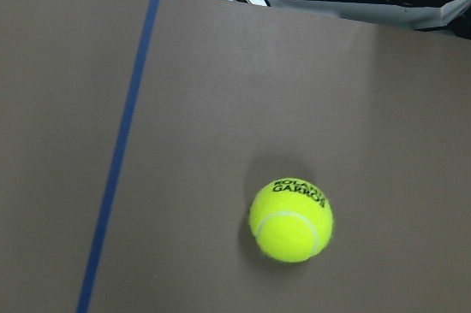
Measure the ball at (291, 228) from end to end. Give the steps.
Actual size: about 6.8 cm
Edge pixels: (291, 178), (291, 262)
Apparent size = 262 - 178 = 84 px
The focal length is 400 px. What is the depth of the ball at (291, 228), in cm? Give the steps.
Depth = focal length * actual size / apparent size = 400 * 6.8 / 84 = 32.4 cm
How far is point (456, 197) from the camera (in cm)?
37.9
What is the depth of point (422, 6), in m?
0.509
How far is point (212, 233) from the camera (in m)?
0.366
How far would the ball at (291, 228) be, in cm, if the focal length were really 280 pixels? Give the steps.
Depth = focal length * actual size / apparent size = 280 * 6.8 / 84 = 22.7 cm
